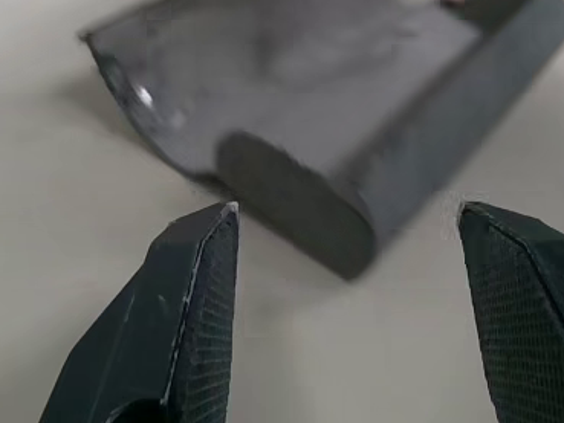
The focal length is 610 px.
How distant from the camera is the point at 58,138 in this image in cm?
19.6

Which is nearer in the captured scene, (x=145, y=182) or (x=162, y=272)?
(x=162, y=272)

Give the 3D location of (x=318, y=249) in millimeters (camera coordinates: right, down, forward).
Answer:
(10, 11, 170)

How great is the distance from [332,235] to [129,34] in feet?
0.357

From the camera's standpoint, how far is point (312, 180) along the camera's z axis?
0.511 ft

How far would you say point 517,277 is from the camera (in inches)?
3.09

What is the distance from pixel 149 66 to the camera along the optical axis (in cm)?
21.1

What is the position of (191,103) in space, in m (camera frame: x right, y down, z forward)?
(-0.032, -0.038, 0.211)

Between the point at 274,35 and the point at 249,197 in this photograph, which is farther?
the point at 274,35

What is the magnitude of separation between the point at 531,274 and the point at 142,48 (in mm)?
173

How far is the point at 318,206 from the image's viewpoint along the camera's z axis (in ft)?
0.524

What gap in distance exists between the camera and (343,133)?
0.207m

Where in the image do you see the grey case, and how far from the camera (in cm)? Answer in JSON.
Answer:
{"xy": [340, 89], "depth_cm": 22.4}

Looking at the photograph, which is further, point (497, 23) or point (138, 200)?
point (497, 23)

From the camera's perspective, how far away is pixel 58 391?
0.210 ft

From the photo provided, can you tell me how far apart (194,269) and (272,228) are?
0.101m

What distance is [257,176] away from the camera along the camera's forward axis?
170 millimetres
